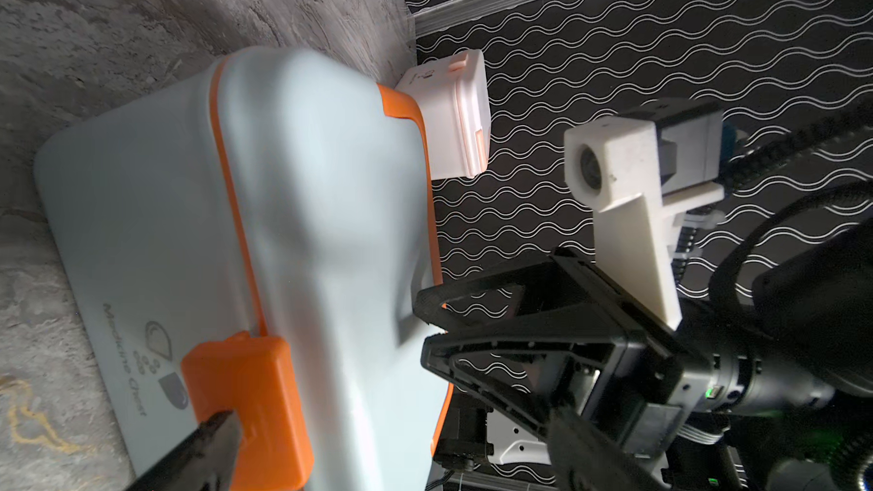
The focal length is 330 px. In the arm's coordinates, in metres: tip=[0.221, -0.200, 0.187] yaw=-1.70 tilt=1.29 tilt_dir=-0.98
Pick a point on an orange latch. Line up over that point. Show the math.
Orange latch: at (250, 409)
Spot straight below the gripper: (294, 418)
Offset right in the picture: about -0.008 m
Offset up in the picture: about 0.003 m
Picture right, in the arm's axes = (cos(yaw), sin(yaw)) = (cos(-1.70), sin(-1.70)) = (-0.129, -0.992)
Picture up, in the arm's axes = (-sin(yaw), cos(yaw)) = (0.992, -0.129)
Move = offset right * picture right + offset up * picture up = -0.008 * (-0.129, -0.992) + 0.003 * (0.992, -0.129) = (0.004, 0.008) m
New position = tip + move = (0.221, -0.200) + (0.004, 0.008) = (0.225, -0.192) m
Length of the move = sqrt(0.004^2 + 0.008^2) = 0.009 m
Lined up before moving (within 0.02 m)? 0.009 < 0.02, so yes
